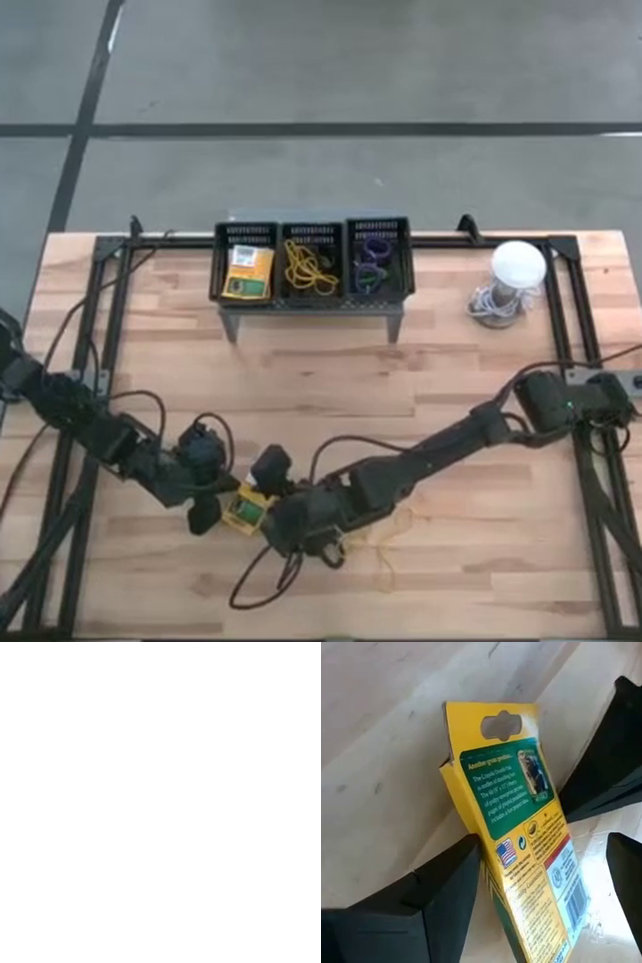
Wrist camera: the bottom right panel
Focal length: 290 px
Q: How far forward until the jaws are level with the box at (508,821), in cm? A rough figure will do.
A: 1 centimetre
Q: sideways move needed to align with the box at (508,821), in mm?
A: Left: 17 millimetres
